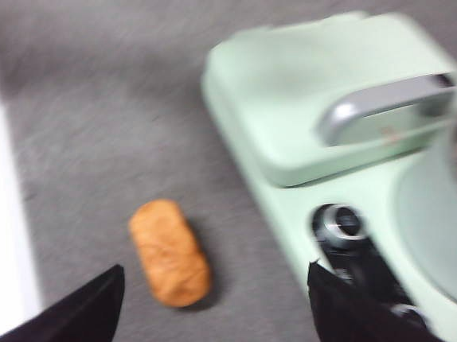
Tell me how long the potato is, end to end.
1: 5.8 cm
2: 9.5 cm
2: 9.5 cm

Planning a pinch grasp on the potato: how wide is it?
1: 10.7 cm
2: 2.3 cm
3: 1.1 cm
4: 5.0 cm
4: 5.0 cm

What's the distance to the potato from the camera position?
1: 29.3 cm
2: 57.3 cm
1: 29.3 cm

